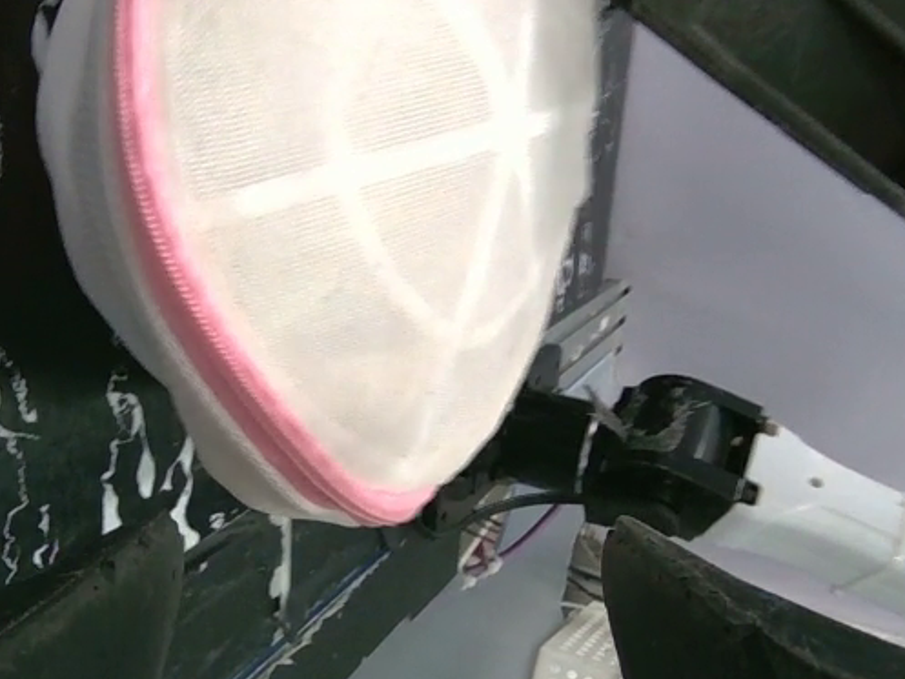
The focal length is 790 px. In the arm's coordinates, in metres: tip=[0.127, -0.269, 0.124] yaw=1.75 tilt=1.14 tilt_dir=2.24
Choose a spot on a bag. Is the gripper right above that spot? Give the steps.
Bag: pixel (315, 148)
Going straight down, the gripper lands at: (317, 507)
Gap right in the image ≈ 0.007 m
Gap up in the image ≈ 0.067 m
Image right, in the arm's axes = (cos(yaw), sin(yaw)) = (cos(1.75), sin(1.75)) = (-0.178, 0.984)
Image up, in the arm's axes = (-sin(yaw), cos(yaw)) = (-0.984, -0.178)
Move = gap right × image right + gap up × image up = 0.007 × (-0.178, 0.984) + 0.067 × (-0.984, -0.178) = (-0.067, -0.005) m
New position = tip + move = (0.127, -0.269) + (-0.067, -0.005) = (0.060, -0.274) m
Length of the move = √((-0.067)² + (-0.005)²) = 0.067 m
Lined up (within 0.02 m)? 0.067 ≥ 0.02, so no
